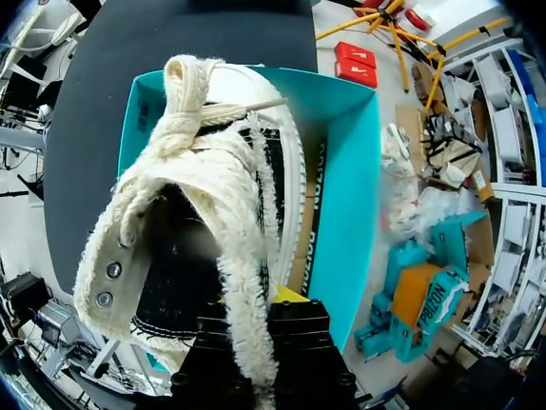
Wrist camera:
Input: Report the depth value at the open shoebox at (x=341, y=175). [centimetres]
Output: 27.6 centimetres
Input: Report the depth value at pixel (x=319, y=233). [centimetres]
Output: 32.3 centimetres
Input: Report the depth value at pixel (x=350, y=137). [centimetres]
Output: 25.5 centimetres
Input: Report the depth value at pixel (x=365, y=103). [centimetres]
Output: 21.6 centimetres
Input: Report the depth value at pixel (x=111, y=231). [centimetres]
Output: 6.3 centimetres
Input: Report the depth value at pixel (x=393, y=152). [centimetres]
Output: 114.2 centimetres
